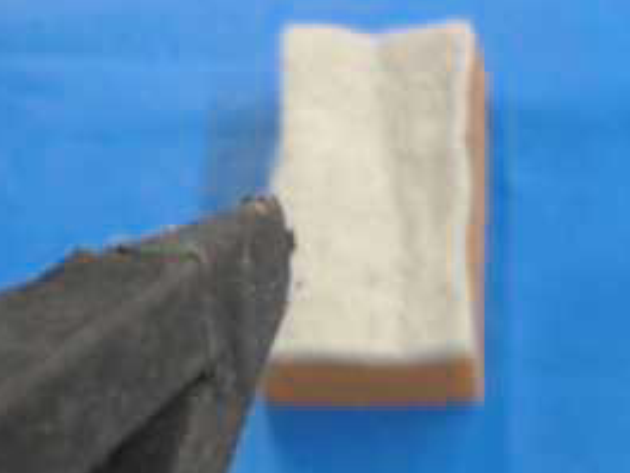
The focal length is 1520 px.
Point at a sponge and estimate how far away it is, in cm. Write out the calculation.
Position in the image: (383, 113)
Edge pixels: (374, 406), (379, 35)
Size in pixels = √((379 − 374)² + (406 − 35)²) = 371 px
Physical size ≈ 10.5 cm
Depth = focal length × physical size / size in pixels = 1520 × 10.5 / 371 = 43.0 cm
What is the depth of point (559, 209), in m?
0.429
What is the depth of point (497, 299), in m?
0.412
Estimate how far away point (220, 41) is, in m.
0.462
